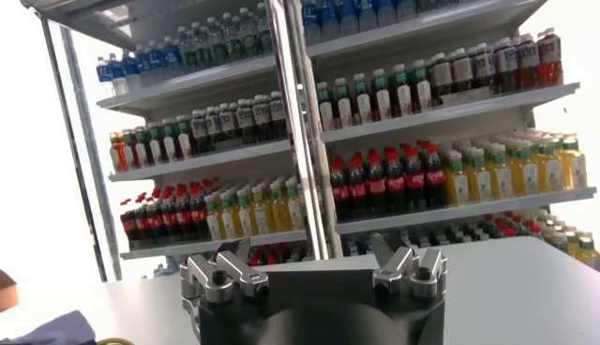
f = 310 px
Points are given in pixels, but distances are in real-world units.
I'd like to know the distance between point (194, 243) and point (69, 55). Around 1.41 m.
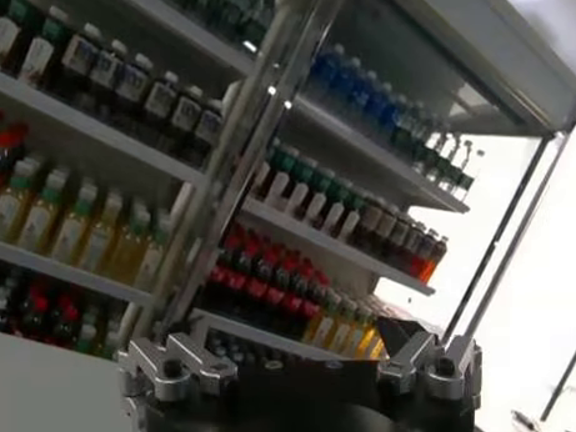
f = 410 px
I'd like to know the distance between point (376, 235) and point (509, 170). Around 1.07 m.
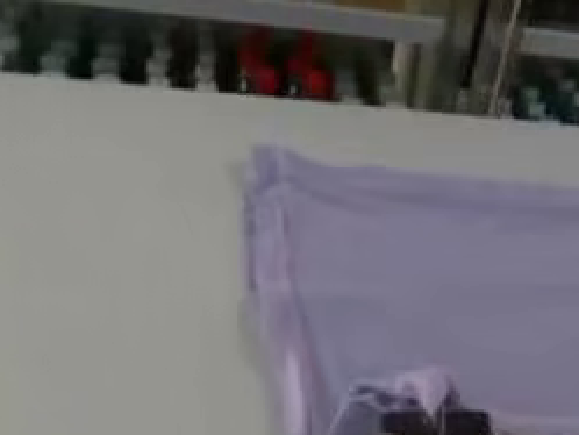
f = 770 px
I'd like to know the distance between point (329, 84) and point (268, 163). Around 0.70 m.
